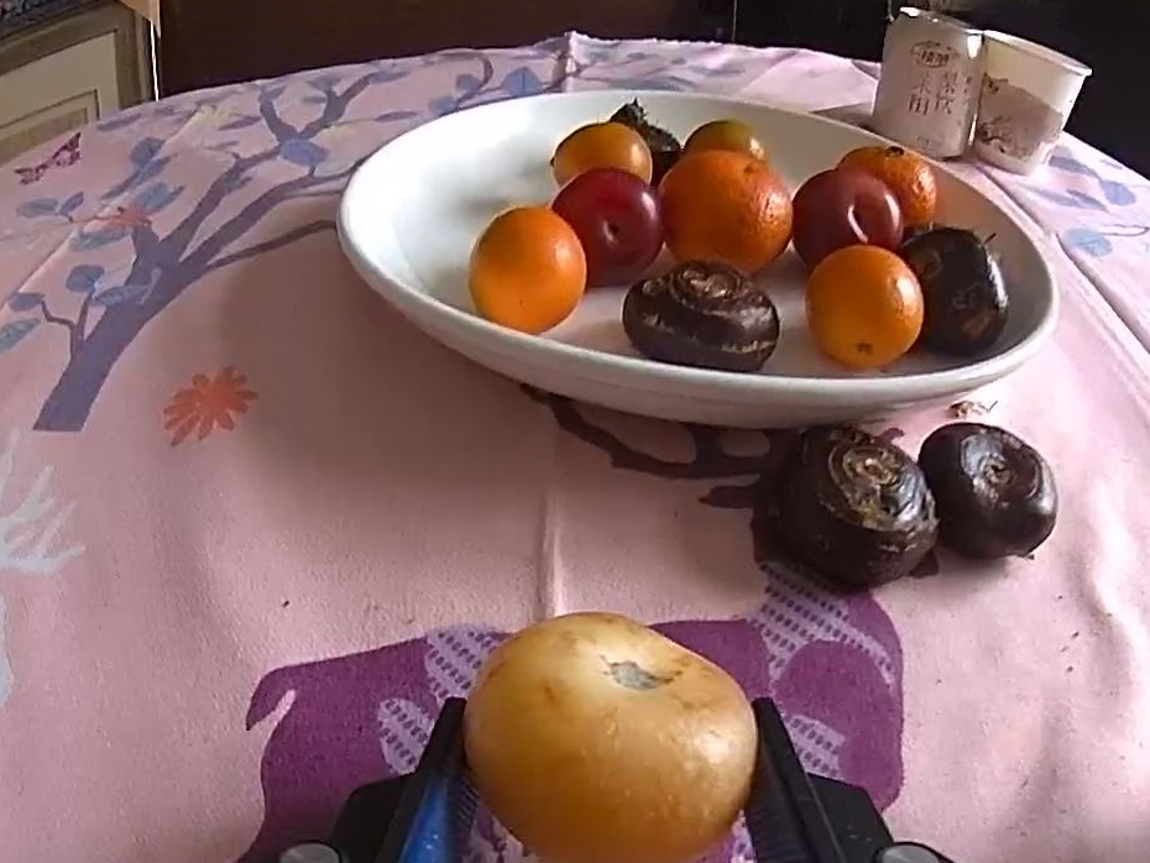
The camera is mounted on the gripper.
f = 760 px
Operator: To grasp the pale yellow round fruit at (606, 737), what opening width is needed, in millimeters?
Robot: ~40 mm
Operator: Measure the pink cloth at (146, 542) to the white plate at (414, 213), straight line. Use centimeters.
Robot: ~15.4 cm
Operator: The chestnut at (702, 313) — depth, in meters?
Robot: ~0.194 m
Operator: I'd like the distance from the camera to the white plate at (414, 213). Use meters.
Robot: ~0.257 m
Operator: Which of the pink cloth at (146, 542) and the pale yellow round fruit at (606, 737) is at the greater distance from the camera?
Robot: The pink cloth
